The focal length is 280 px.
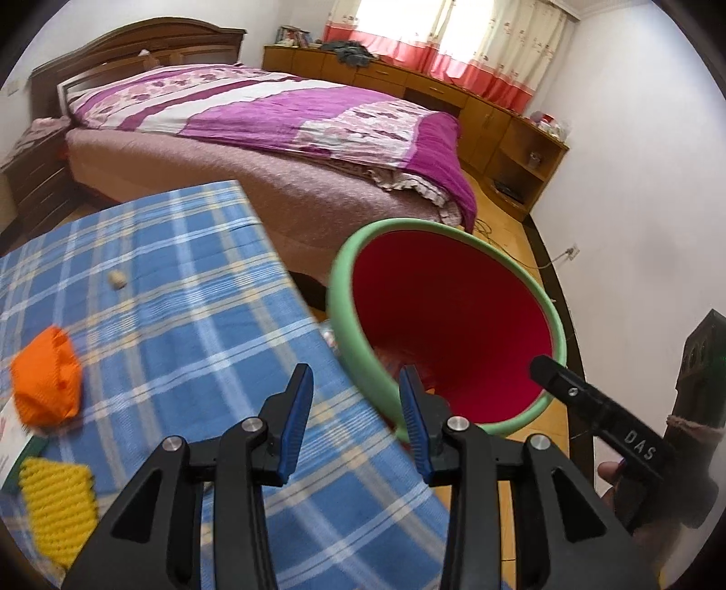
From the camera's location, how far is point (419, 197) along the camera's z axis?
1.954ft

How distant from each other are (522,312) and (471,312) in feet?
0.26

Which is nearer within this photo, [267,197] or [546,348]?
[546,348]

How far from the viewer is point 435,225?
31.4 cm

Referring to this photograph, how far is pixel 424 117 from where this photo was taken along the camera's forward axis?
1.11m

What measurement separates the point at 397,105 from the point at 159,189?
1.32 metres

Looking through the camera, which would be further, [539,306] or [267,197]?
[267,197]

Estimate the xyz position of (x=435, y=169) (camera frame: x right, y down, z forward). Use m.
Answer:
(0.176, -0.301, 0.580)

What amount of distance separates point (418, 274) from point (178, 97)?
1.48 metres

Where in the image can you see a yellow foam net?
[55, 490]

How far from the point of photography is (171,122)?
65.1 cm

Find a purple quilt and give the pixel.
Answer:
[272, 118]

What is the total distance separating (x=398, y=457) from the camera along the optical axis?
0.549 feet

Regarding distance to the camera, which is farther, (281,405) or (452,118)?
(452,118)

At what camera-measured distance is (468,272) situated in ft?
1.12

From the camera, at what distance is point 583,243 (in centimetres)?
117.4

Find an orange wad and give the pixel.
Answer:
(46, 377)

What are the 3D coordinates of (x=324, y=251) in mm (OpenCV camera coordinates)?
(-88, -121, 681)

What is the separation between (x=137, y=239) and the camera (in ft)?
0.74

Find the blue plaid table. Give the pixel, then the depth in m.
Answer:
(182, 318), 0.190 m

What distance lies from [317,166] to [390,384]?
1.952 feet
